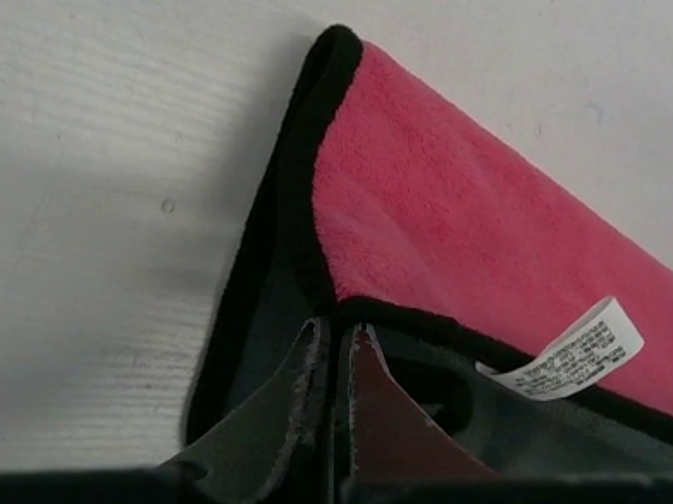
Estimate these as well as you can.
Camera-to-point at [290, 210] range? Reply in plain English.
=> The point at [290, 210] sits about 20.2 cm away.
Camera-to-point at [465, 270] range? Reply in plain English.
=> The point at [465, 270] sits about 23.5 cm away.
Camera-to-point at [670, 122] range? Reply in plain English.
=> The point at [670, 122] sits about 32.5 cm away.
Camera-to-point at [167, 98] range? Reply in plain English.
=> The point at [167, 98] sits about 20.3 cm away.
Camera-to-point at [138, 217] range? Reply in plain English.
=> The point at [138, 217] sits about 20.2 cm away.
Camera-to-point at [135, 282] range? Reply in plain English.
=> The point at [135, 282] sits about 20.4 cm away.
